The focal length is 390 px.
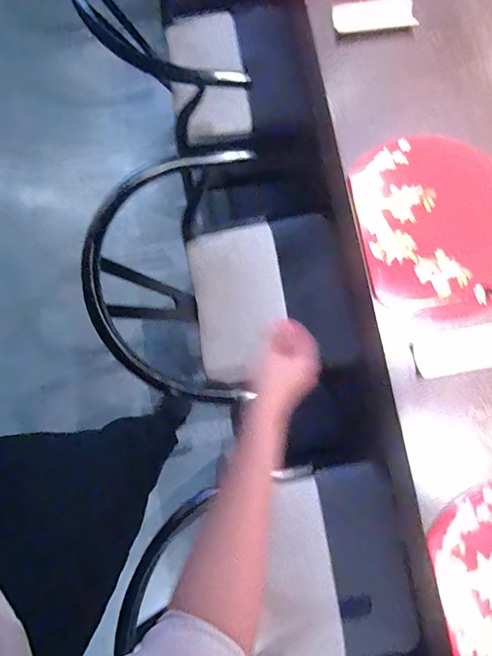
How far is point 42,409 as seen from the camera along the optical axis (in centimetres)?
137.7

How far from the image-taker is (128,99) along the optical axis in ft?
5.304

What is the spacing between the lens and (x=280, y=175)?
47.21 inches

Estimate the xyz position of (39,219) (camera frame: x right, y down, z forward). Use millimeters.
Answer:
(-887, -468, 1707)

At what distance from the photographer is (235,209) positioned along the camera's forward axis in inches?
54.33

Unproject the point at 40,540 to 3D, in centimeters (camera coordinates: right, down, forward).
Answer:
(-30.3, 31.3, 58.6)

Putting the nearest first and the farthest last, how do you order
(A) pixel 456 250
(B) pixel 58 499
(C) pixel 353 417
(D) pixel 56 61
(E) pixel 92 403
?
(B) pixel 58 499 < (A) pixel 456 250 < (C) pixel 353 417 < (E) pixel 92 403 < (D) pixel 56 61

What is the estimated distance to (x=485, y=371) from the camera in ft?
2.144

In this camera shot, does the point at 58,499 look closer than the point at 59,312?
Yes

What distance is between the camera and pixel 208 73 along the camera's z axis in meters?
0.856

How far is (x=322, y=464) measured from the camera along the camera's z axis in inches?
37.13

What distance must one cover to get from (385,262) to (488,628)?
59.5 cm

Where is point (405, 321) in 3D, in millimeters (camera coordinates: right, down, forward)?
(282, -12, 694)

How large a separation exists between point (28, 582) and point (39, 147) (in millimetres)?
1745

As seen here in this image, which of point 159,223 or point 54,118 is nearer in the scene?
point 159,223

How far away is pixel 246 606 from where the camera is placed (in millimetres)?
381

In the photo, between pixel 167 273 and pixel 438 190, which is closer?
pixel 438 190

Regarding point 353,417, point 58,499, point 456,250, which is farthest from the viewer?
point 353,417

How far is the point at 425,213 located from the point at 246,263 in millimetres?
459

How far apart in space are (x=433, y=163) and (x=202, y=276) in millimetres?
586

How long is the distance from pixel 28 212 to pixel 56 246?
170mm

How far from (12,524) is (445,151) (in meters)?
0.968

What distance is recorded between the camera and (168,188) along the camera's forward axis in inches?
53.45
